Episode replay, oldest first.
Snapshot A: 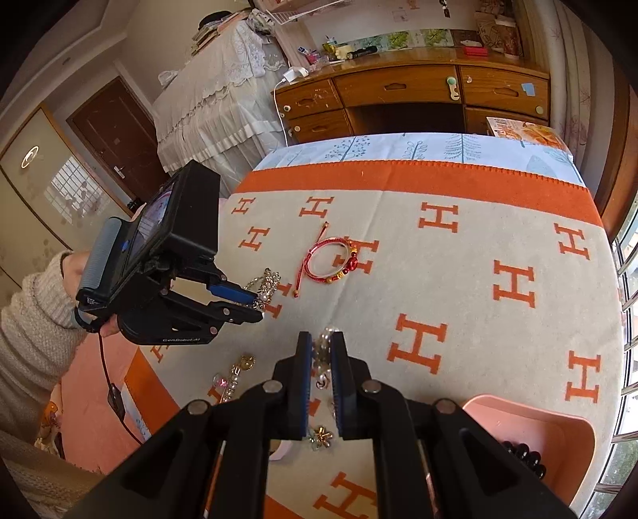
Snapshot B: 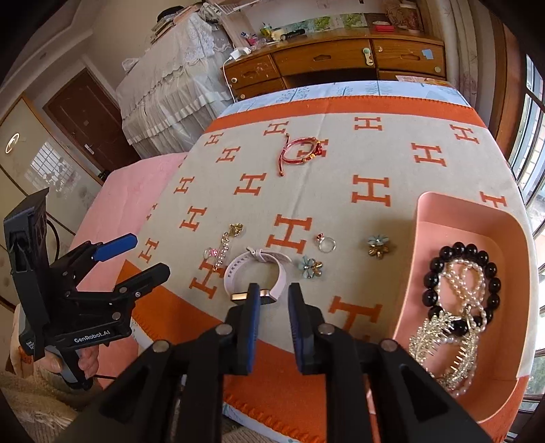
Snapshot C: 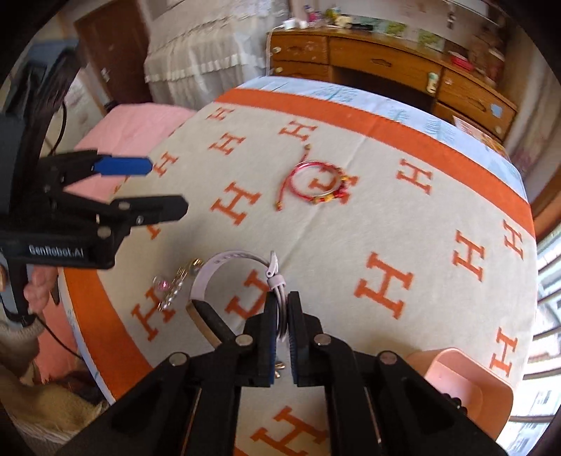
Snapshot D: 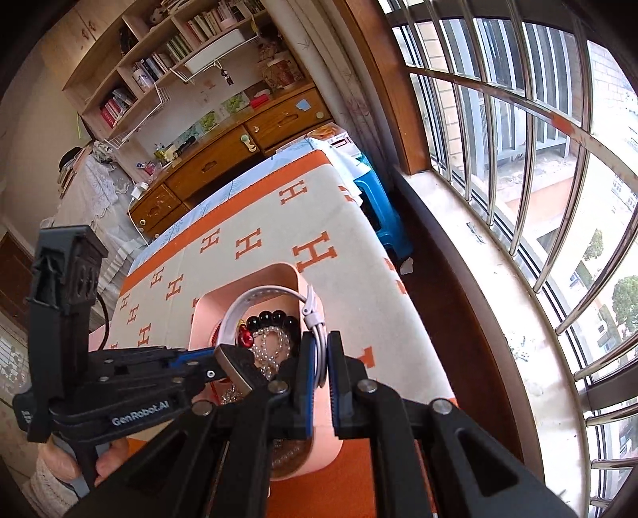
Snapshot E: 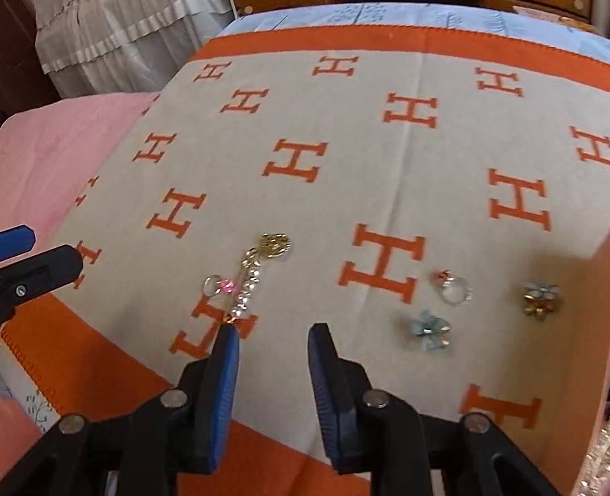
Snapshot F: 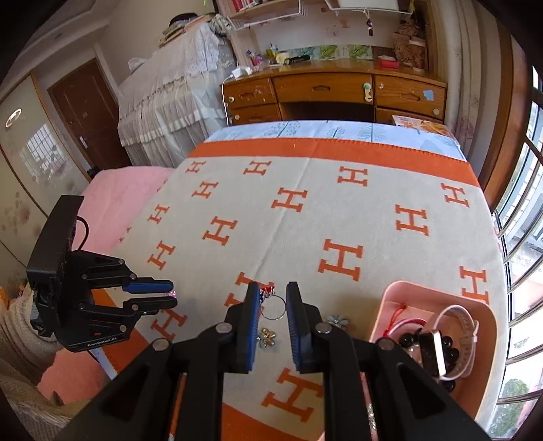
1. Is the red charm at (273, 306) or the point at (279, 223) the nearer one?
red charm at (273, 306)
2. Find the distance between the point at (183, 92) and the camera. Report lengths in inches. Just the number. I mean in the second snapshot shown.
40.9
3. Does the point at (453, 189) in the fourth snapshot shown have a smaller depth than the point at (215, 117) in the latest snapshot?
Yes
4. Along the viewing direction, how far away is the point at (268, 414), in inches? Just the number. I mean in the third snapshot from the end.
2.5
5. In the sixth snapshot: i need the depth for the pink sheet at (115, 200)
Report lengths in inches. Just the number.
31.9
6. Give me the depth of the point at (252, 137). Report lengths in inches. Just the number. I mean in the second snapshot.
15.0
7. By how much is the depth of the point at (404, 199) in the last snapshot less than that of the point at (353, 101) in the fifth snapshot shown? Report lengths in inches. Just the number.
1.9
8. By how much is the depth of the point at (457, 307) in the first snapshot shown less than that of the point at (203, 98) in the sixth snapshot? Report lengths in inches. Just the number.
32.9
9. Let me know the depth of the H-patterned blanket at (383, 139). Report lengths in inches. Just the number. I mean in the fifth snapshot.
10.1
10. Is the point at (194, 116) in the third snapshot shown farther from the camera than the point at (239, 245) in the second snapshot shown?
Yes
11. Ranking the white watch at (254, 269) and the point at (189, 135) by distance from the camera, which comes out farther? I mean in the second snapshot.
point at (189, 135)
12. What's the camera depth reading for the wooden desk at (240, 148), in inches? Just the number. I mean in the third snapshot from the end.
36.3
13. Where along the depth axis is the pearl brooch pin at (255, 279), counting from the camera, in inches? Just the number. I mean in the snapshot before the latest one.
8.5
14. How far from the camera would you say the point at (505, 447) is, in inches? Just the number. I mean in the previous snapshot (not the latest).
2.3
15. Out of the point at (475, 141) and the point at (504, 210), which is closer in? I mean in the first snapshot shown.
point at (504, 210)
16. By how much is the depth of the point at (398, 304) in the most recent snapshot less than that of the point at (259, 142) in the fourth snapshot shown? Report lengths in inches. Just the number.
29.5
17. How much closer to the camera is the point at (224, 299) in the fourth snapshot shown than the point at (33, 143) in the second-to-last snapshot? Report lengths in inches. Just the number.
23.5
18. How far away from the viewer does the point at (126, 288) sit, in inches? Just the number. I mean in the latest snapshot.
7.1
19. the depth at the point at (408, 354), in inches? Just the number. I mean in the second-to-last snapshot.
6.7
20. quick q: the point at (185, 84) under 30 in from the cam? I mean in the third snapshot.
No
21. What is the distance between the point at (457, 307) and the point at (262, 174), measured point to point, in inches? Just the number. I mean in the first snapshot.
17.9
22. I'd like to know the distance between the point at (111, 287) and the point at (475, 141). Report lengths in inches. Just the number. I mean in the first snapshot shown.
19.5
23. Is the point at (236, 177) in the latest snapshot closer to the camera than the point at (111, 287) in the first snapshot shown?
No
